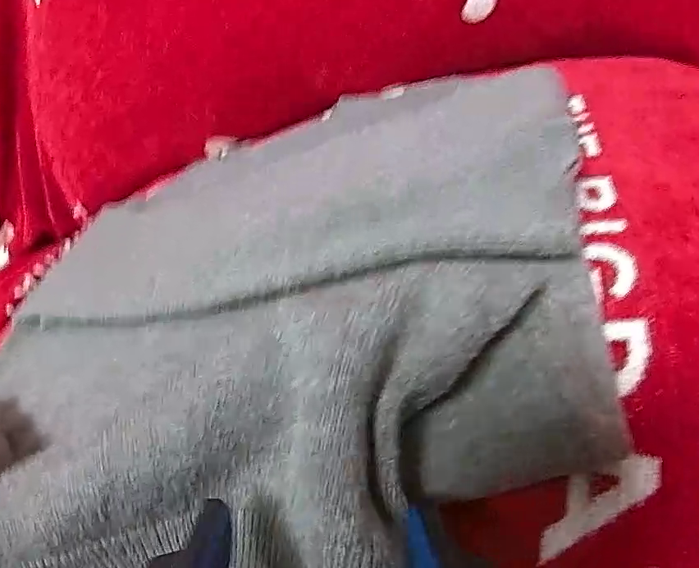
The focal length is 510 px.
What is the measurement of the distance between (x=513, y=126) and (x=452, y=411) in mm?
164

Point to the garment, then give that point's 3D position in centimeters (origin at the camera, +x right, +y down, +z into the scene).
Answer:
(289, 286), at (-2.5, 0.1, 21.4)

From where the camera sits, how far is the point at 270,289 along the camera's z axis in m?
0.218

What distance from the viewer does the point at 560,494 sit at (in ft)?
0.399

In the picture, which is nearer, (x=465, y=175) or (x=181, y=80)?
(x=465, y=175)

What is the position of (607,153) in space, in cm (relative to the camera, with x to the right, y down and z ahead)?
(13.3, -7.3, 23.3)

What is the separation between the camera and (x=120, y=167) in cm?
55.8

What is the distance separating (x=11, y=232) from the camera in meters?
0.654

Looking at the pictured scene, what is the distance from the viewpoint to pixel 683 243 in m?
0.166

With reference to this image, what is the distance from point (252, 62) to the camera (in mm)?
448

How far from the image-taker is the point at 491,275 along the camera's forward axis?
0.173 meters

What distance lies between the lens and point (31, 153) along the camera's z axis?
583mm

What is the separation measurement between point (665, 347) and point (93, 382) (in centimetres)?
26.1

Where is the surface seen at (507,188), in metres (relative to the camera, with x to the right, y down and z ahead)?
(0.065, -0.042, 0.201)

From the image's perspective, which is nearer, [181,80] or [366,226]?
[366,226]

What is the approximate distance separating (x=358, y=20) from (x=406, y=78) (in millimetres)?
72

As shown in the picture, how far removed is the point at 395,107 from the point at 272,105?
0.161 m

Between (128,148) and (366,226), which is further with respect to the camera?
(128,148)
